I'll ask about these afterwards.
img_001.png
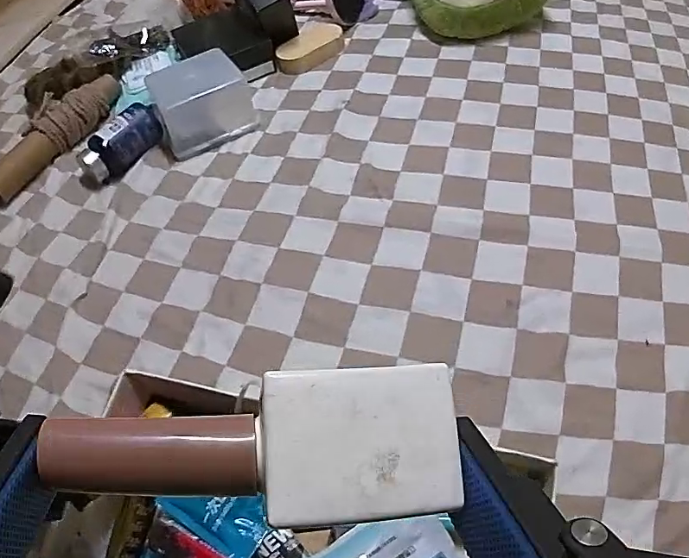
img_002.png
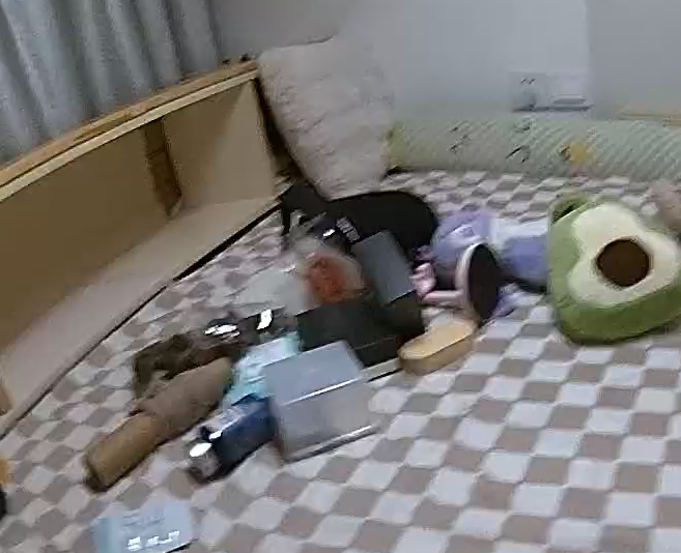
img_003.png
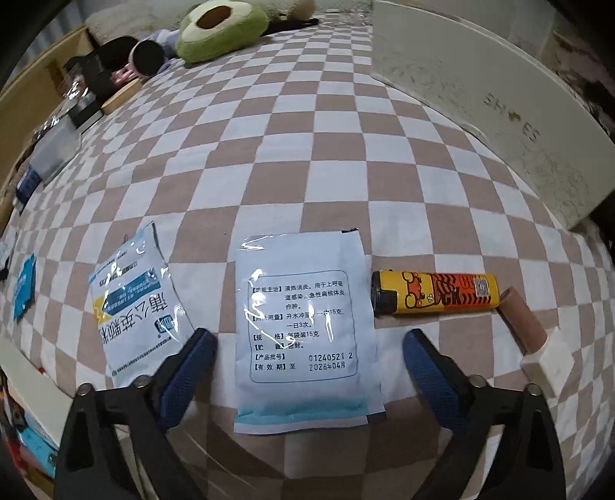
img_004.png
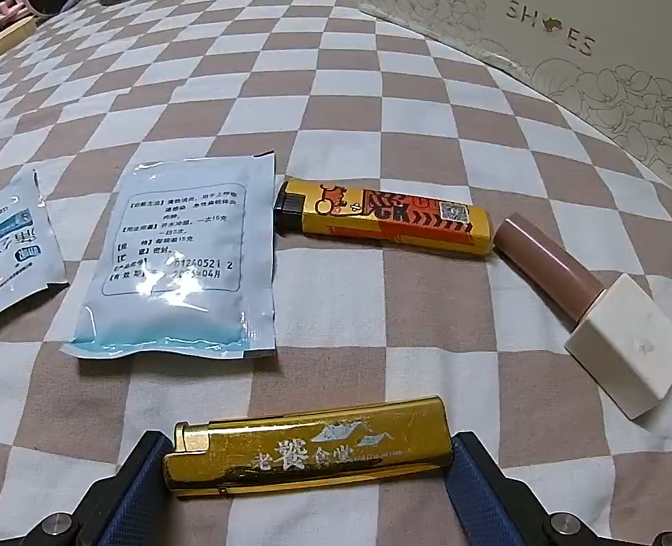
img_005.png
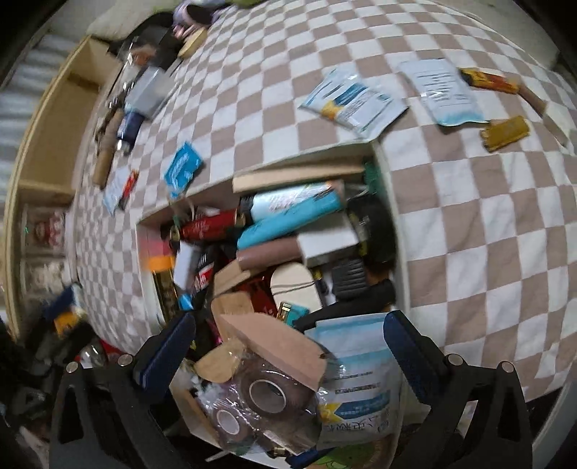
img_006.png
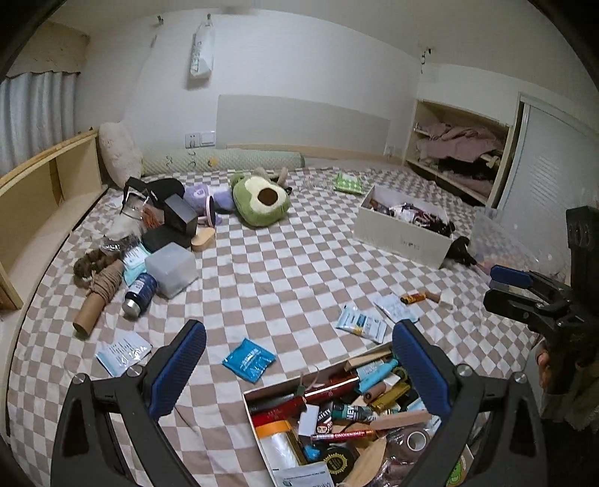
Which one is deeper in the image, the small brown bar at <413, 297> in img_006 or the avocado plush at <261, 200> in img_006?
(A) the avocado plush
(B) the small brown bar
A
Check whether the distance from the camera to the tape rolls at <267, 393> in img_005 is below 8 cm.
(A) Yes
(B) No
B
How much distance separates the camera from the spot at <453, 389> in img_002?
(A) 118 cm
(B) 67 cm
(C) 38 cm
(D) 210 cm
B
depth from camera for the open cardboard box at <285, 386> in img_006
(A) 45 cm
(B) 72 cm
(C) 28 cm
C
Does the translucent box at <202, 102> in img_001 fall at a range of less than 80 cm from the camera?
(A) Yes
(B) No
A
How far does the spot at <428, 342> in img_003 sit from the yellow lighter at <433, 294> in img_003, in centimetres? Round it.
3 cm.
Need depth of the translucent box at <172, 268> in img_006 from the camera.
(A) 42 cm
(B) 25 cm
A
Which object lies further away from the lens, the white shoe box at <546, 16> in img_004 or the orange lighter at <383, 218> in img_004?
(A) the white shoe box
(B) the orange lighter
A
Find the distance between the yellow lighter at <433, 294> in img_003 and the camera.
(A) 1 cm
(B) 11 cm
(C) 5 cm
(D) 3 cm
B
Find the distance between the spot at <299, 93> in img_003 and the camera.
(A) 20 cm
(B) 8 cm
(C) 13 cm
A
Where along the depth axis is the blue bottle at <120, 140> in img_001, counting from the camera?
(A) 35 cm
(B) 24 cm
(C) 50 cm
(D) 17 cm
C
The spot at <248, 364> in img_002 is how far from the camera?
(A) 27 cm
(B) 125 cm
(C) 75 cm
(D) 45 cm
C
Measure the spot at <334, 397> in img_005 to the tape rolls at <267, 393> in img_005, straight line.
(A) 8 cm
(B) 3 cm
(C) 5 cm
C
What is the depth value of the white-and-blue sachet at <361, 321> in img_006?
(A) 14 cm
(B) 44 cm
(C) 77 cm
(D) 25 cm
B
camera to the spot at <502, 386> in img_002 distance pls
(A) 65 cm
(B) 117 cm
A
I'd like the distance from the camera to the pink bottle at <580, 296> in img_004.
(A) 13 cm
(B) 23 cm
A
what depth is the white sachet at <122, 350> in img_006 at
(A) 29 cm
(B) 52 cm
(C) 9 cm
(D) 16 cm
A
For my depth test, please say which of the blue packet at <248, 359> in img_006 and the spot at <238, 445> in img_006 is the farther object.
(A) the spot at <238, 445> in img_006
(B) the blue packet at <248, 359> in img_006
B
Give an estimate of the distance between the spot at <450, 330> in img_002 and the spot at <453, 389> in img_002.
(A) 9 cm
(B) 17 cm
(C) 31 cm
A
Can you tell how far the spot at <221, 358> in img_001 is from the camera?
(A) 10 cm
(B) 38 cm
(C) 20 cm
B
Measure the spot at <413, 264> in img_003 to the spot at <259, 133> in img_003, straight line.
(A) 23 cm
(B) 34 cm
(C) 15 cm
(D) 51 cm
C
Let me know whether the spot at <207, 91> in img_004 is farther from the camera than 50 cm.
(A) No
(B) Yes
A
